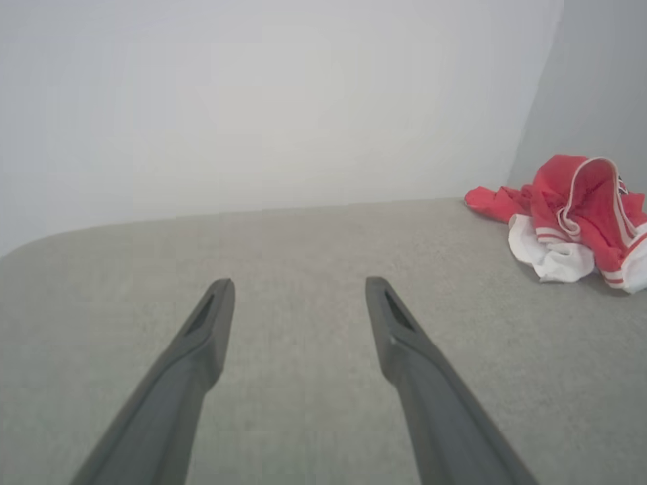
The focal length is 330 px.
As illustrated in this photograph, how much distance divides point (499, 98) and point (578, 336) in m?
0.537

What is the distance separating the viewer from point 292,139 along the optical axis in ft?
1.873

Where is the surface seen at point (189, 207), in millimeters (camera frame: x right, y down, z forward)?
(-242, -64, 582)

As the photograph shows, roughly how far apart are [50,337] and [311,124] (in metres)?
0.466

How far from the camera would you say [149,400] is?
0.208 ft

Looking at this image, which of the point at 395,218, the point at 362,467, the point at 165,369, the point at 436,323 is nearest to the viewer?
the point at 165,369

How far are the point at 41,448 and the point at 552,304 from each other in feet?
1.265

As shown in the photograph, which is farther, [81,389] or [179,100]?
[179,100]

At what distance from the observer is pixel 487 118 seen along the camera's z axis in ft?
2.156

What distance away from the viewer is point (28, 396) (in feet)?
0.714

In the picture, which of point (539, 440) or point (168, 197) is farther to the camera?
point (168, 197)

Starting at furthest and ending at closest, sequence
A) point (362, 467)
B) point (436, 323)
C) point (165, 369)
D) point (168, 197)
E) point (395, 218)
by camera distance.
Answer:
point (168, 197), point (395, 218), point (436, 323), point (362, 467), point (165, 369)

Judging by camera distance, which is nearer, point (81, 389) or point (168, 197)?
point (81, 389)

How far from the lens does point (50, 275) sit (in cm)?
33.6

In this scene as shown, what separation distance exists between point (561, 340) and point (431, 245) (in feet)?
0.453

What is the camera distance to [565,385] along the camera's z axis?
22.9 cm

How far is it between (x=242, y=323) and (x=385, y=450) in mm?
135

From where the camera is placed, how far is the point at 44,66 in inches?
16.20

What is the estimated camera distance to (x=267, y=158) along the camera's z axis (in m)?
0.577

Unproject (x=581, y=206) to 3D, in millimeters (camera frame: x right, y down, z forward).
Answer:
(257, -36, 337)

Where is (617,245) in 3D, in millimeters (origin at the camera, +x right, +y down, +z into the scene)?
(265, 3, 305)

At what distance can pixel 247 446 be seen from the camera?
19.5 cm

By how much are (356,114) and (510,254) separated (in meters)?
0.359
